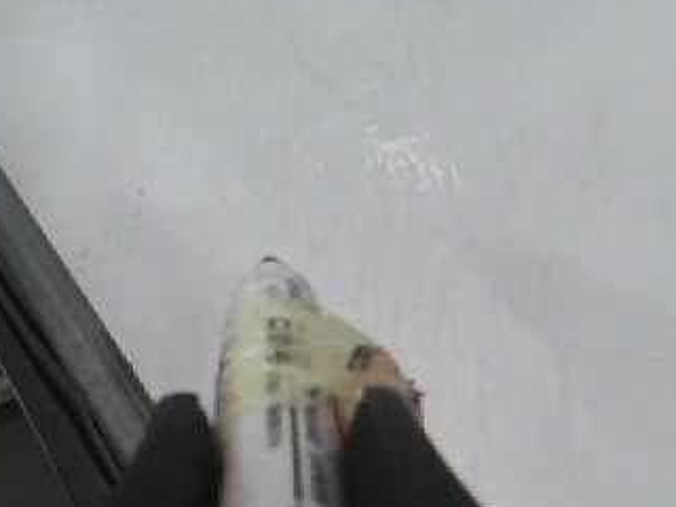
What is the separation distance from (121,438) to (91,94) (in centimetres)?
13.6

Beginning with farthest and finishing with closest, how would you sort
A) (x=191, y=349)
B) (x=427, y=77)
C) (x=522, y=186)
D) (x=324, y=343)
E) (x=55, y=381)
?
(x=55, y=381)
(x=191, y=349)
(x=427, y=77)
(x=522, y=186)
(x=324, y=343)

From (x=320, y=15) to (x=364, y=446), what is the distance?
0.251 m

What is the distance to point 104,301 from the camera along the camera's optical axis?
1.185 ft

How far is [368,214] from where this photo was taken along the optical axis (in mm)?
304

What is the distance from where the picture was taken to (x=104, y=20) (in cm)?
39.6

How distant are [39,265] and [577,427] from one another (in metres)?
0.216

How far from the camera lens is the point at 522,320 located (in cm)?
26.9

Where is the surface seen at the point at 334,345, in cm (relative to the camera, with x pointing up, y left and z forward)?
(-1.2, 0.0, 14.1)

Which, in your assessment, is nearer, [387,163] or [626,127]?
[626,127]

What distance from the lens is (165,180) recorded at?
0.356 meters

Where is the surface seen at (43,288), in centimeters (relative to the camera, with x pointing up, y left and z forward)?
(-1.3, 10.8, 37.5)

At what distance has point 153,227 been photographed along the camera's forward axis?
0.355 meters

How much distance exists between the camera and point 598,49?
27.2 centimetres

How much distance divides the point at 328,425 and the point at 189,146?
24.8 cm

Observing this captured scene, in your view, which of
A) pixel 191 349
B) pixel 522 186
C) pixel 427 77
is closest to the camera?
pixel 522 186

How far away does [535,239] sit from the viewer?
0.890 ft

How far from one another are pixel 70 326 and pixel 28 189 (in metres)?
0.069

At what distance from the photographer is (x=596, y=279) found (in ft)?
0.852

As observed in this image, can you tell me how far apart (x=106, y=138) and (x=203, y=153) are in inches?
2.06

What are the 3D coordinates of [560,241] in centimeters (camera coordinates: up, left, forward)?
(0.3, -5.7, 26.7)

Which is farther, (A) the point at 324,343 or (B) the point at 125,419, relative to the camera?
(B) the point at 125,419

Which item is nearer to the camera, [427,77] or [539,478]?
[539,478]
